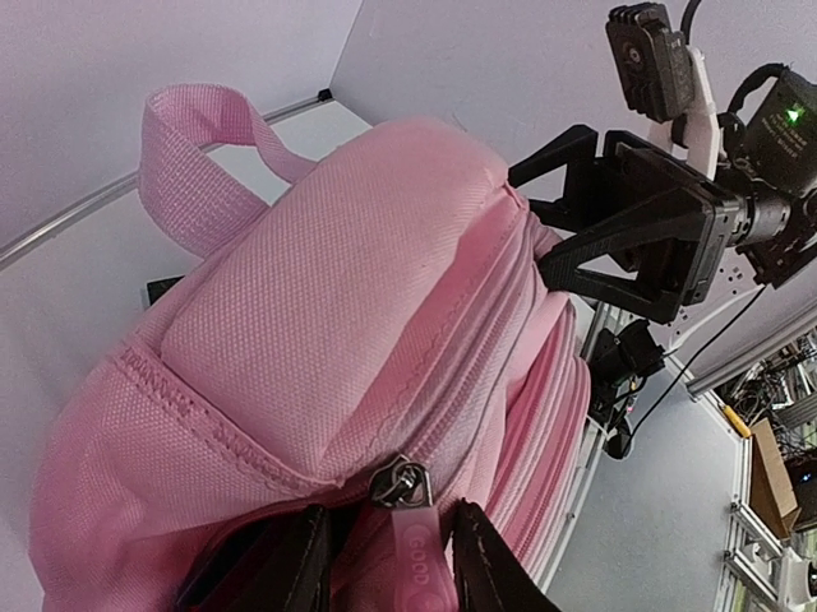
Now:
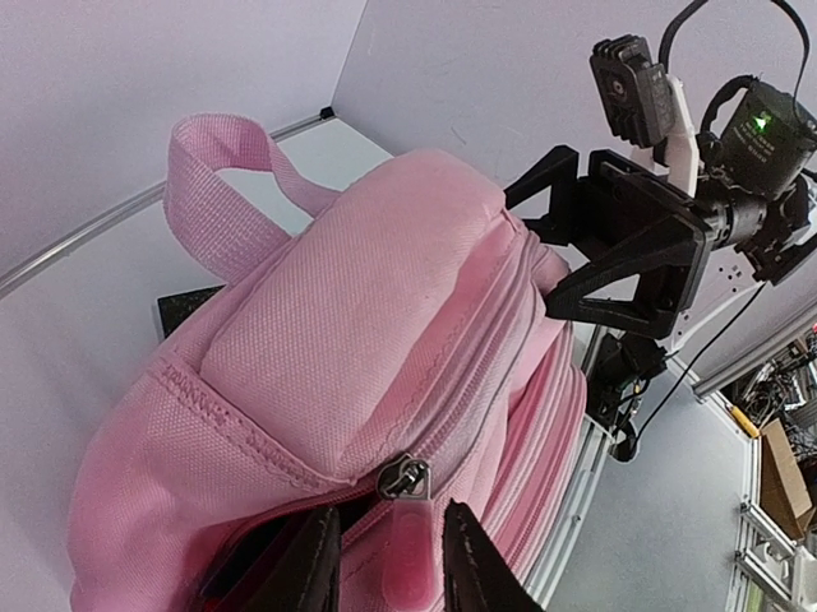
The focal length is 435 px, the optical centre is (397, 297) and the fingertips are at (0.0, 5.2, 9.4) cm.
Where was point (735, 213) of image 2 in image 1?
[757, 208]
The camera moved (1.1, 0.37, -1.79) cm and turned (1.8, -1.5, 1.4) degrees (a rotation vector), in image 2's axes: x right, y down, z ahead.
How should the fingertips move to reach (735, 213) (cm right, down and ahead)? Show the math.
Match in image 1: (757, 208)
Lens distortion: too large to triangulate
Depth by eye ≈ 20.8 cm
Right of the camera ≈ 20.8 cm
Down from the camera ≈ -5.2 cm
Offset = (right, down, depth) - fingertips = (20.8, -5.2, 20.8) - (0.0, 5.2, 9.4) = (20.8, -10.4, 11.4) cm
Between the fingers? no
